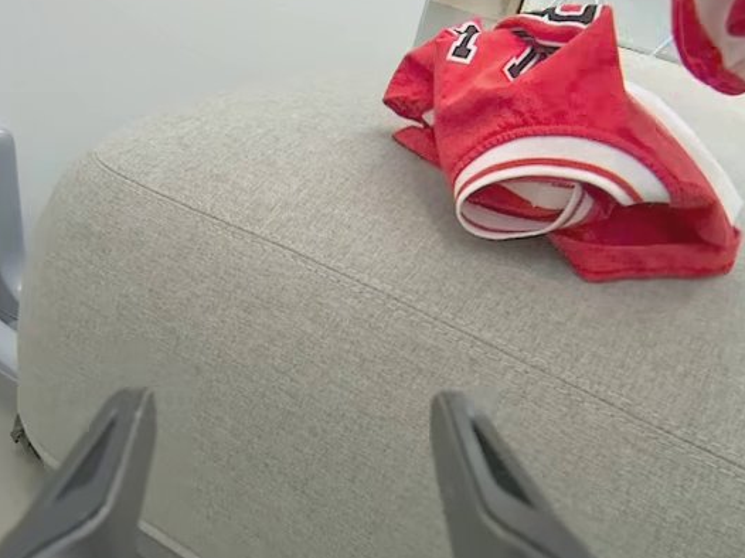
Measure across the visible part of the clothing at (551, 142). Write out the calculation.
Real size ≈ 15.7 cm
Edge pixels: (465, 23), (647, 276)
Size in pixels = √((647 − 465)² + (276 − 23)²) = 312 px
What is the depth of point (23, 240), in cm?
75.0
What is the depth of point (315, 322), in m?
0.341
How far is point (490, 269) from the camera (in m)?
0.336
